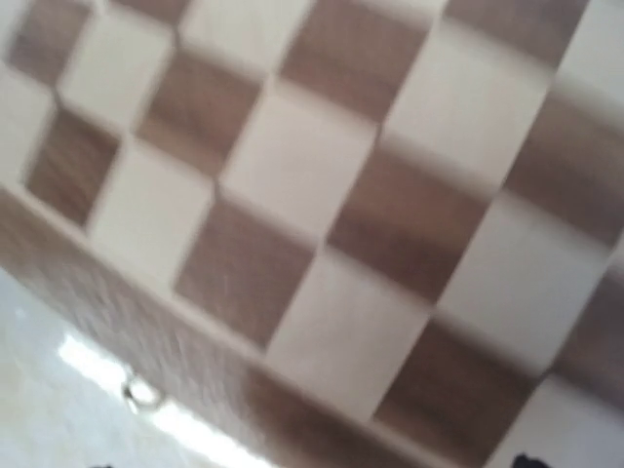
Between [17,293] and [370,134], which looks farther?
[17,293]

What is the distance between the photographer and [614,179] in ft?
0.377

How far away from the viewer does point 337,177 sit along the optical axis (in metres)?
0.126

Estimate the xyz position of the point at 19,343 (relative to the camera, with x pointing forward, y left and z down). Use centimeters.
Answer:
(17.6, 11.3, 4.3)

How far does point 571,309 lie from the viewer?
0.385ft

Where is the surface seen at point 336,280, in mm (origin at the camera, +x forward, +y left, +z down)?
(125, -7, 12)

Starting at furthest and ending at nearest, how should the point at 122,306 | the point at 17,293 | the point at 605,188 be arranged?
the point at 17,293, the point at 122,306, the point at 605,188

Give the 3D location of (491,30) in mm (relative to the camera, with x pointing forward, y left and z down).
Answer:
(119, -48, -53)

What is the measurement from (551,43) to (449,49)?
27 mm

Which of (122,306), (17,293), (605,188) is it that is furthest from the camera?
(17,293)

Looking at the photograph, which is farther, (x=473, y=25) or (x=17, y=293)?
(x=17, y=293)

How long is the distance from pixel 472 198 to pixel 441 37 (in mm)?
42

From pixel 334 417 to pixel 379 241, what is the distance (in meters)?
0.047

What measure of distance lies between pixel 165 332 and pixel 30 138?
7.8cm

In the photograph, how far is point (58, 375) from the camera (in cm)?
17.1

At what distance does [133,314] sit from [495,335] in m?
0.099

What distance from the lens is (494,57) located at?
11.9cm

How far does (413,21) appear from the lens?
0.399ft

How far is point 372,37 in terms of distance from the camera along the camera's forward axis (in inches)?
4.87

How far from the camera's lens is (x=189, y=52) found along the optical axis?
0.135m

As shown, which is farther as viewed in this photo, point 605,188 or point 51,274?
point 51,274

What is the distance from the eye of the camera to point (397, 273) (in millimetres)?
122

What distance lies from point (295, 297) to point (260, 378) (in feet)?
0.079
